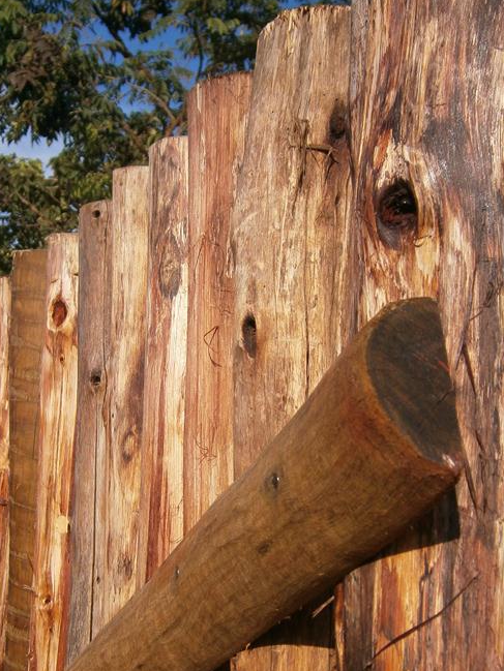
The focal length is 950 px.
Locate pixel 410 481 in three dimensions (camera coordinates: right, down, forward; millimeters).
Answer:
(190, 176, 1143)

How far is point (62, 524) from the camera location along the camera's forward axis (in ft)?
7.64

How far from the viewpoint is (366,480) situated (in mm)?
1171

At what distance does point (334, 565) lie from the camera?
1.26 m

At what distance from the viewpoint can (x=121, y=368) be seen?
2129 mm

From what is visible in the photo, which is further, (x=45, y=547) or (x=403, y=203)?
(x=45, y=547)

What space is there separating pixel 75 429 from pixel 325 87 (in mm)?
1116

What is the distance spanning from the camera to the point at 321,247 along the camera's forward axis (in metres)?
1.56

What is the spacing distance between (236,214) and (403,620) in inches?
30.4

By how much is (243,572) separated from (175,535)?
20.3 inches

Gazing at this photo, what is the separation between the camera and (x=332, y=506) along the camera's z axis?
121cm

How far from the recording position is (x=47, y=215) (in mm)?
11101

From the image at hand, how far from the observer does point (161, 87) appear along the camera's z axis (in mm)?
11600

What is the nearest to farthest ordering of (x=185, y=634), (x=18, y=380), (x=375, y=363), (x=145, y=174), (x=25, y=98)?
(x=375, y=363), (x=185, y=634), (x=145, y=174), (x=18, y=380), (x=25, y=98)

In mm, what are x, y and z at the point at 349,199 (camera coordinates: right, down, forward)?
(153, -215, 1527)

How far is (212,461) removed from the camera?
174 centimetres

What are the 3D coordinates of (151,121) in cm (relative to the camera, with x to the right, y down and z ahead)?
(-120, -255, 1144)

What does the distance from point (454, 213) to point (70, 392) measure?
1327 millimetres

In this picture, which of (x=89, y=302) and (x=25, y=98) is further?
(x=25, y=98)

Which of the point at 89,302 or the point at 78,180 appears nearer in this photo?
the point at 89,302

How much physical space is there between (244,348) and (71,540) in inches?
34.0

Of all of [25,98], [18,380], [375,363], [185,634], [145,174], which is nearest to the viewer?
[375,363]

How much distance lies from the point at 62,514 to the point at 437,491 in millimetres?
1388
